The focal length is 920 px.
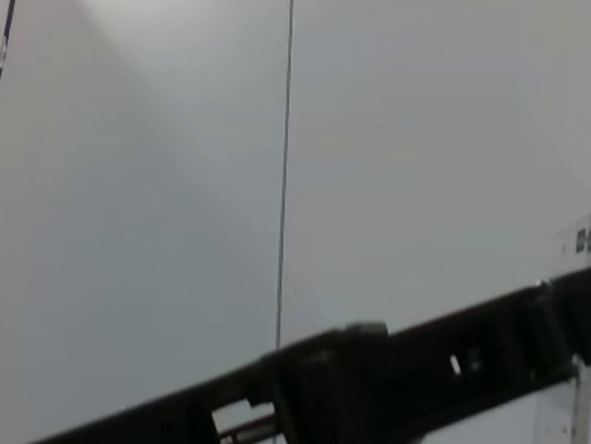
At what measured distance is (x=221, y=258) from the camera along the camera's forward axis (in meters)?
0.764

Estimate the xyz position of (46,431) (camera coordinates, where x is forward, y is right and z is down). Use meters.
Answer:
(0.799, -0.215, 0.181)

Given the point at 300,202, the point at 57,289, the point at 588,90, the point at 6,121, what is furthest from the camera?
the point at 6,121

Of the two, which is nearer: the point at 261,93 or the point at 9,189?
the point at 261,93

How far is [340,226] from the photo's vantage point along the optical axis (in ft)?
2.316

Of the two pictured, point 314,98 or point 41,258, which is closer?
point 314,98

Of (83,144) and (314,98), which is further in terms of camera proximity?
(83,144)

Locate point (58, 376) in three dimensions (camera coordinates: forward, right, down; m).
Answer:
(0.818, -0.209, 0.136)

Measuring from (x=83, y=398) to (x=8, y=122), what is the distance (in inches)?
14.32

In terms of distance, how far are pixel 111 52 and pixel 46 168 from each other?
0.134 metres

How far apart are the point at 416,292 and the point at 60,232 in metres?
0.400

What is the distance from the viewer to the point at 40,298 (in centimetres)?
87.3

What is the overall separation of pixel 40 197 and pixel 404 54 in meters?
0.405

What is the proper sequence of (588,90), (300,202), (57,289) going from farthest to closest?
(57,289), (300,202), (588,90)

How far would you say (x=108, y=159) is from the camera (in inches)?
35.23

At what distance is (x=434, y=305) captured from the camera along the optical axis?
0.631 meters

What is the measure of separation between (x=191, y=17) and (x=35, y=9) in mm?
255

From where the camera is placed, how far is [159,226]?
0.820 m

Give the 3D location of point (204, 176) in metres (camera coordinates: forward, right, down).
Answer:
(0.812, -0.079, -0.040)

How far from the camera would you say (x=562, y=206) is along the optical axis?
60.8cm

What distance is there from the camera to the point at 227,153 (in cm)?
80.7

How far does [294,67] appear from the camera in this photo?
802 mm

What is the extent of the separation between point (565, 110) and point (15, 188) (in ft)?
1.879
